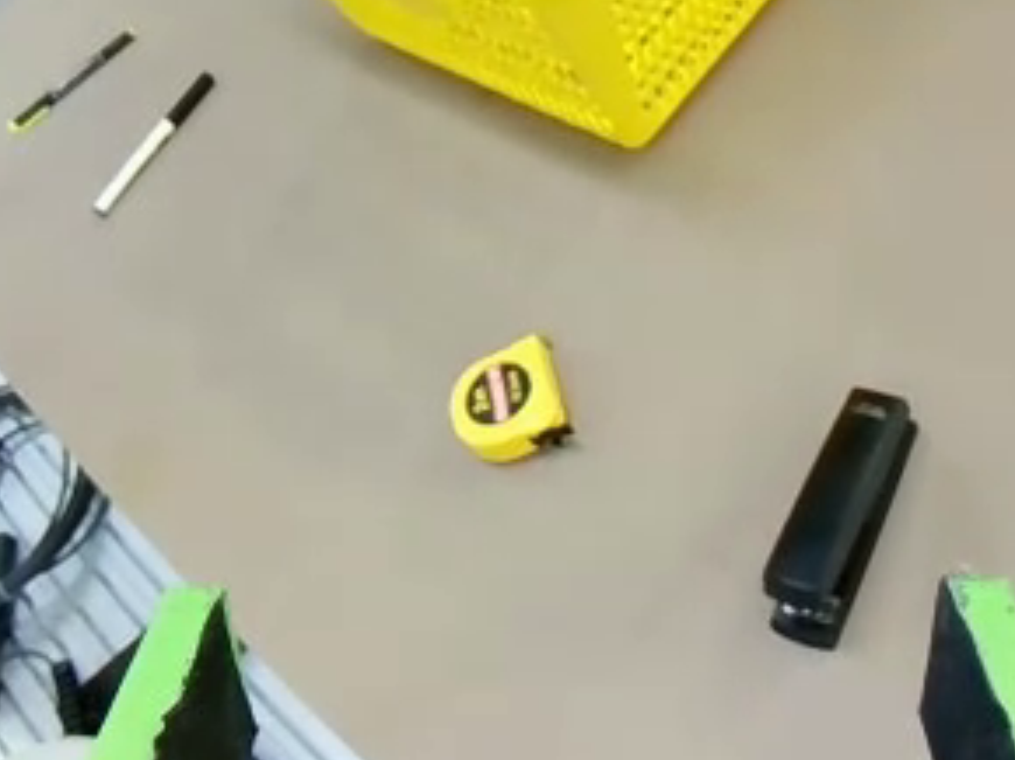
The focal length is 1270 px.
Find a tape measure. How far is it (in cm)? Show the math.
Pixel: (509, 408)
Edge pixels: (457, 433), (557, 383)
Size in the image = sqrt((557 - 457)**2 + (433 - 383)**2) = 112 px
True size ~ 5.9 cm
Depth = focal length * true size / size in the image = 1270 * 5.9 / 112 = 66.9 cm
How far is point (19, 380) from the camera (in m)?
0.833
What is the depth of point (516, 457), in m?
0.664
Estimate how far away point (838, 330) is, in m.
0.648
